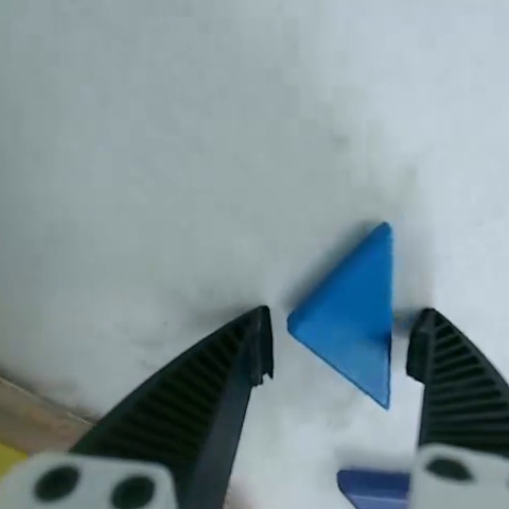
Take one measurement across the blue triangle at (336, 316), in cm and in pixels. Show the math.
Real span ~ 2.7 cm
Endpoints: (288, 316), (392, 316)
Span in the image = 392 - 288 = 104 px
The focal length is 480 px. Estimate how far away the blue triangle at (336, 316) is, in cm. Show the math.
Depth = focal length * real span / span in the image = 480 * 2.7 / 104 = 12.5 cm
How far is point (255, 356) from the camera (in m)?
0.117
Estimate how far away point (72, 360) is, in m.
0.135
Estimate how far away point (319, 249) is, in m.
0.126
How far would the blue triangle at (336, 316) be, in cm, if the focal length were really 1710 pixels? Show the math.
Depth = focal length * real span / span in the image = 1710 * 2.7 / 104 = 44.4 cm
